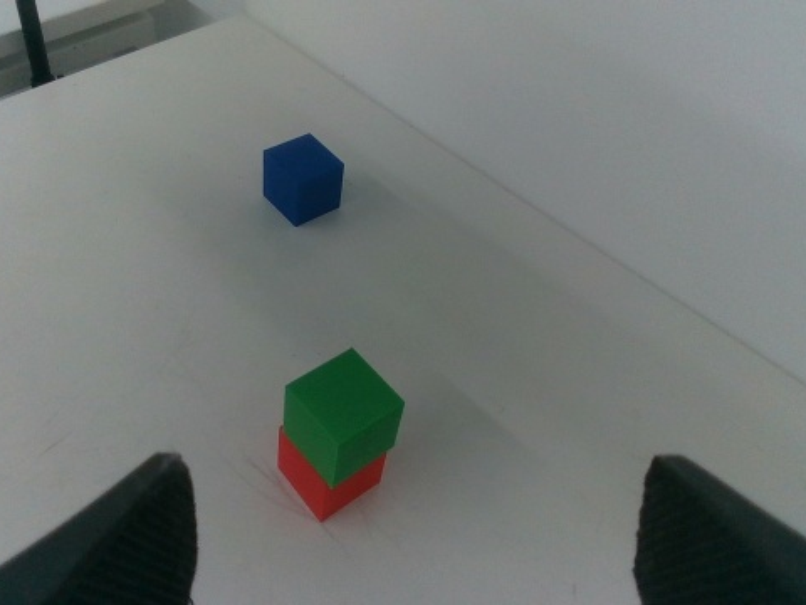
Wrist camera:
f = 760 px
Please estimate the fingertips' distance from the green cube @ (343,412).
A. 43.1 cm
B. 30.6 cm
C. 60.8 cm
B. 30.6 cm
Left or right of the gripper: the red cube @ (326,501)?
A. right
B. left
B. left
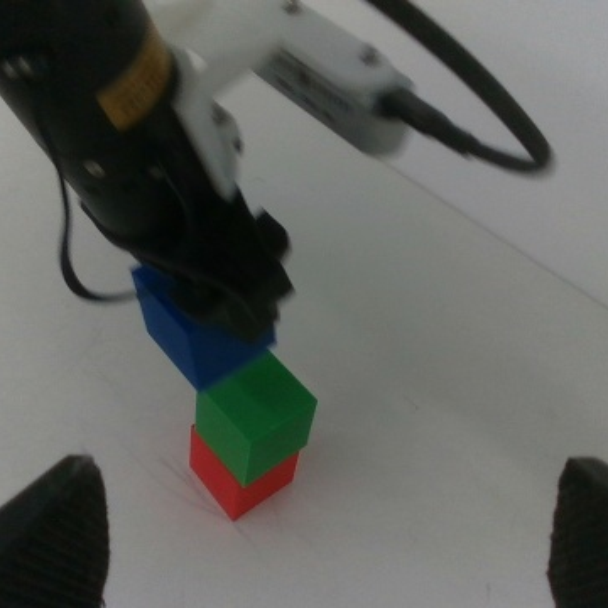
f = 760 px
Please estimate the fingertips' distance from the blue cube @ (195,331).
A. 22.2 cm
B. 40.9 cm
A. 22.2 cm
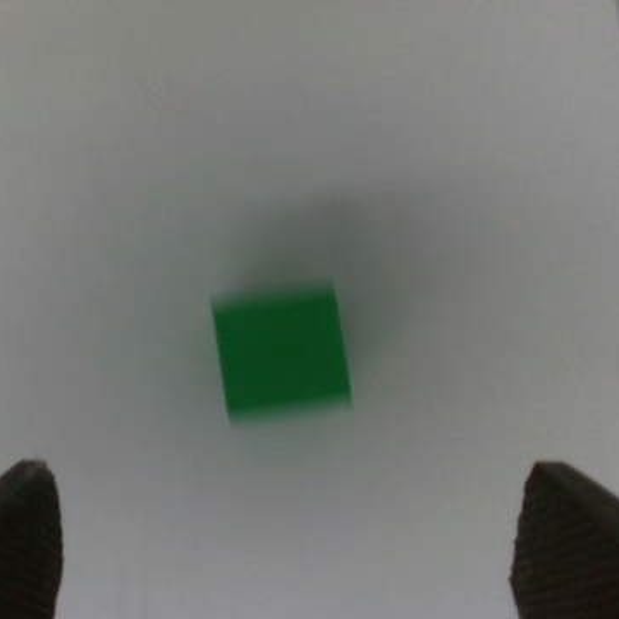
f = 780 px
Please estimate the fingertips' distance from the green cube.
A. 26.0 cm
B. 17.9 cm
B. 17.9 cm
